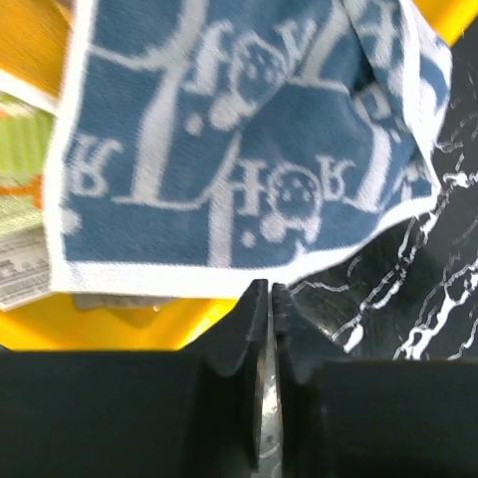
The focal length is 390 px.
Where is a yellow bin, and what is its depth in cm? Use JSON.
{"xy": [48, 324], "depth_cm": 18.1}
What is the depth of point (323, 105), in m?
0.164
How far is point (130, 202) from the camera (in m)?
0.156
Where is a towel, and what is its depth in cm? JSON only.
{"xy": [238, 143], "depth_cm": 16.2}
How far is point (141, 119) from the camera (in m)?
0.141
